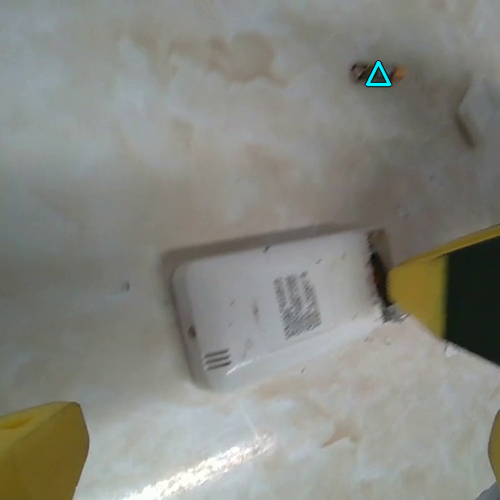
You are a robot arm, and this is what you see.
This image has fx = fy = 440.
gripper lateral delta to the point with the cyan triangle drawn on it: right 5.4 cm
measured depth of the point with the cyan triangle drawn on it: 26.1 cm
